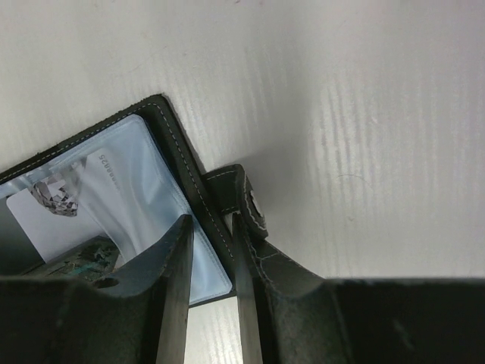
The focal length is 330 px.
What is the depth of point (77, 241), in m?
0.16
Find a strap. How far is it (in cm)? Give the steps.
Pixel: (226, 181)
Edge pixels: (220, 212), (254, 196)
Apparent span = sqrt((254 - 220)^2 + (212 - 196)^2) = 38 px
True span ≈ 1.7 cm
Distance from the camera = focal length * true span / apparent span = 330 * 1.7 / 38 = 14.8 cm
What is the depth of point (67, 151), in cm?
15.1
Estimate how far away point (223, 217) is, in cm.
14.8
